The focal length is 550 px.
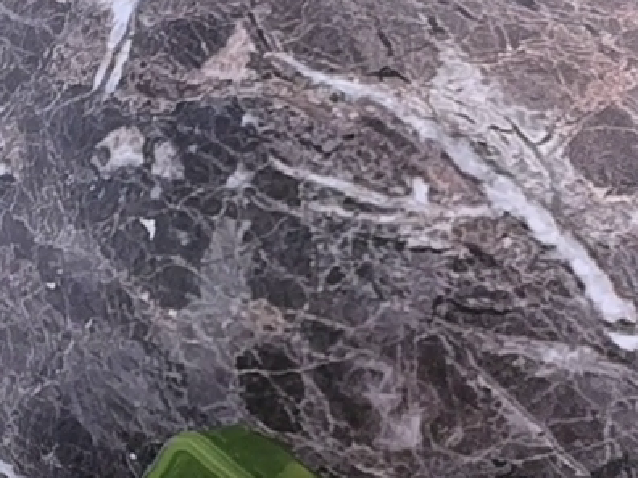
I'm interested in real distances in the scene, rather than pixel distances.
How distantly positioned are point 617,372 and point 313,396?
0.062m

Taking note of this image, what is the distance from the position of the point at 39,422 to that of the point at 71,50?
10.6cm

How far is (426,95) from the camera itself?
11.0cm

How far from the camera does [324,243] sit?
0.113m

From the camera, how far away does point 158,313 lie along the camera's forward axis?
0.405ft

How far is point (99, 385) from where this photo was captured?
5.01 inches

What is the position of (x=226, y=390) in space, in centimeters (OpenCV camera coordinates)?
(-2.0, 3.3, 11.7)

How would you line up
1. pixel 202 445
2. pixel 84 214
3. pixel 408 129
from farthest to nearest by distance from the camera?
pixel 84 214 → pixel 408 129 → pixel 202 445

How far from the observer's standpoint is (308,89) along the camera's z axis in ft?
0.385

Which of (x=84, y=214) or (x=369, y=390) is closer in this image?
(x=369, y=390)

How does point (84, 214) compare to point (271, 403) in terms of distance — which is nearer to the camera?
point (271, 403)

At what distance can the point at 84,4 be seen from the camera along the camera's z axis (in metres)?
0.141

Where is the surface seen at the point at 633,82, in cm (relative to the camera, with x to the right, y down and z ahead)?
(6.4, -3.2, 9.7)

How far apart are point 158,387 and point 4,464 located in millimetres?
66

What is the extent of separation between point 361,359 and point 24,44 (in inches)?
5.39

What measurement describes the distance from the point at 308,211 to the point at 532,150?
0.047 meters

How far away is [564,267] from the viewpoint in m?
0.098

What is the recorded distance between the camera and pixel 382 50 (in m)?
0.113

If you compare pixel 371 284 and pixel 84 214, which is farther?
pixel 84 214

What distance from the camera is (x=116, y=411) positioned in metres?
0.125

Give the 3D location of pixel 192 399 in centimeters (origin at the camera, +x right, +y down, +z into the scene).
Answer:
(-2.8, 3.6, 11.9)

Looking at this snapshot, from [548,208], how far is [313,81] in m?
0.056

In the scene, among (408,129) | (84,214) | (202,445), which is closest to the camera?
(202,445)
